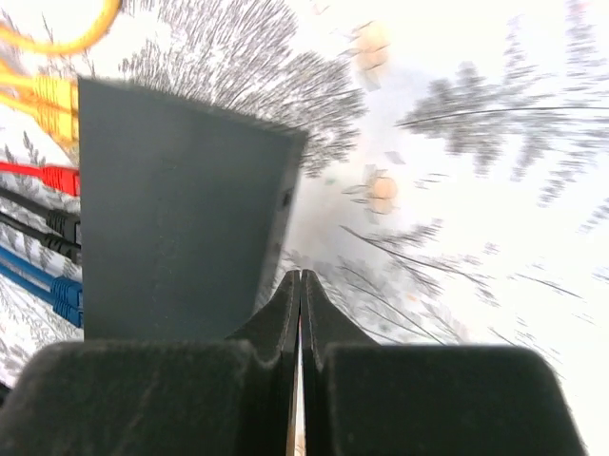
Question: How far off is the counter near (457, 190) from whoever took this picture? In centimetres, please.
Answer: approx. 15.3 centimeters

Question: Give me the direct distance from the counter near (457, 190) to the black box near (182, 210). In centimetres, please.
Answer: approx. 11.9 centimeters

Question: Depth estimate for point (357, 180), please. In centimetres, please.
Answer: approx. 16.4 centimeters

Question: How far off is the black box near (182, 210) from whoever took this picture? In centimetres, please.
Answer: approx. 16.8 centimeters

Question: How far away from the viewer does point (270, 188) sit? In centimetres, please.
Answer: approx. 15.4 centimeters

